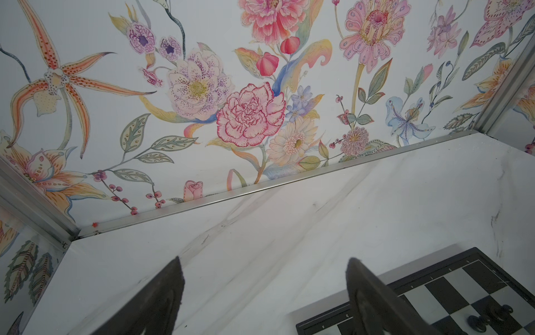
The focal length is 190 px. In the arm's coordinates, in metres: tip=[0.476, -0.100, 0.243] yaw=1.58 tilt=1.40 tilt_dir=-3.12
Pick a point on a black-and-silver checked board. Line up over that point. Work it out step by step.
Black-and-silver checked board: at (463, 286)
Spot straight below the gripper: below the picture
Error right in the picture ≈ 0.271 m
Error up in the picture ≈ 0.069 m
Picture right, in the arm's axes = (cos(yaw), sin(yaw)) = (cos(1.58), sin(1.58)) = (-0.009, 1.000)
Picture up, in the arm's axes = (-sin(yaw), cos(yaw)) = (-1.000, -0.009)
Move = error right · picture right + error up · picture up = 0.271 · (-0.009, 1.000) + 0.069 · (-1.000, -0.009) = (-0.071, 0.270) m
New position = tip + move = (0.476, -0.100) + (-0.071, 0.270) = (0.405, 0.170) m
Distance to move = √((-0.071)² + 0.270²) = 0.279 m
Already lined up (within 0.02 m)? 0.279 ≥ 0.02, so no
